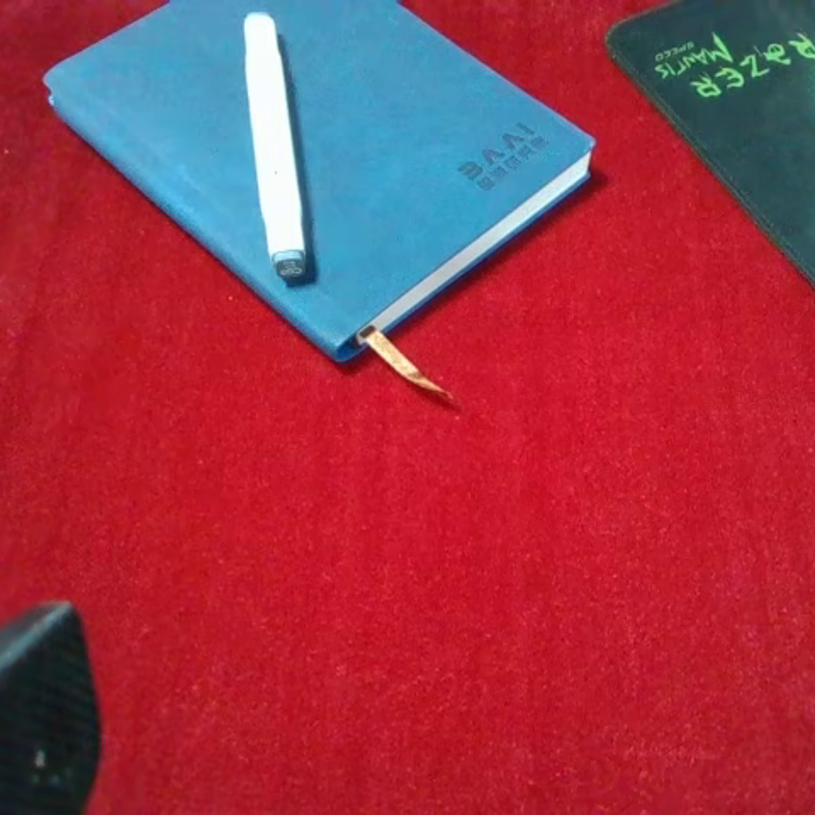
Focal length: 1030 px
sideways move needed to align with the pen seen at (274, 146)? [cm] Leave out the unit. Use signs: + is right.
-8.8
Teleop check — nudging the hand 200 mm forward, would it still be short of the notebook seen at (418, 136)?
yes
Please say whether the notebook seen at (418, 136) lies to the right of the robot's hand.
no
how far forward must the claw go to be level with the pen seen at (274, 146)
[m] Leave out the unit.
0.348
